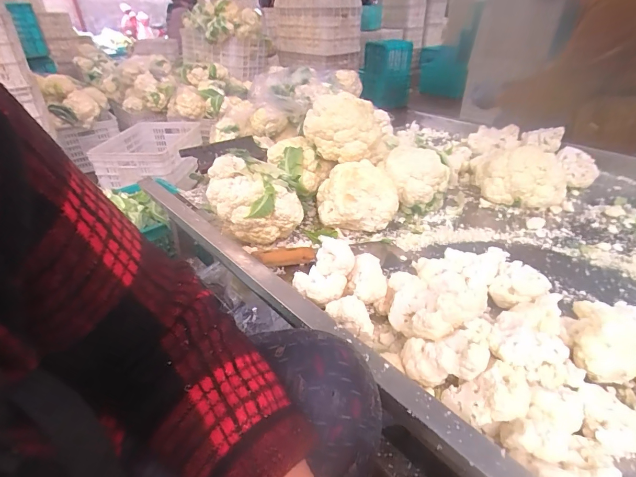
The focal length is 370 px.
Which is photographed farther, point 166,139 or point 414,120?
point 166,139

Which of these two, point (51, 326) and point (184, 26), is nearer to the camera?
point (51, 326)

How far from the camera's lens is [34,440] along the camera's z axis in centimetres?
21.3

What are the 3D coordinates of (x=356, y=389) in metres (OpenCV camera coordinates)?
(0.036, 0.139, 0.336)

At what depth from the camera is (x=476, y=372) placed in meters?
0.41

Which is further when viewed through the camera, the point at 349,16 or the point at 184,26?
the point at 184,26

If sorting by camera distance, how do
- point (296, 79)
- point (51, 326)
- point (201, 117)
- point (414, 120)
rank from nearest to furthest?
point (51, 326), point (414, 120), point (296, 79), point (201, 117)

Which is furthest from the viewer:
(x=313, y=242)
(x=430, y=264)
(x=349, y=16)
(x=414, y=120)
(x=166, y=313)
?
(x=349, y=16)

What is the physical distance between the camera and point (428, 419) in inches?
13.97

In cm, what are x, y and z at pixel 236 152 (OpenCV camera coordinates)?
(-16.1, -17.0, 72.4)

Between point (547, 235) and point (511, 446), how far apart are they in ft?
1.72

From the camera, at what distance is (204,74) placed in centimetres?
208.3

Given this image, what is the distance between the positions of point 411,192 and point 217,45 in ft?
6.72

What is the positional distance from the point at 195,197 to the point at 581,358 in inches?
32.41

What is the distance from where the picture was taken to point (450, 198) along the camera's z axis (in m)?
0.90

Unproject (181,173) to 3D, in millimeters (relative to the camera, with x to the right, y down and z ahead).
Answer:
(-651, -311, 1750)

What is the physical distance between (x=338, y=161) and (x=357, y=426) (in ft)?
1.89

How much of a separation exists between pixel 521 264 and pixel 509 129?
1.991 feet

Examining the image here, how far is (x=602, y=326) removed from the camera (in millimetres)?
434

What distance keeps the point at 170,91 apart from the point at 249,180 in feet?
5.75

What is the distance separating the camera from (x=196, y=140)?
6.224 feet

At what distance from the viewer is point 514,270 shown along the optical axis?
0.58 meters

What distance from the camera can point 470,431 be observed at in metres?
0.35
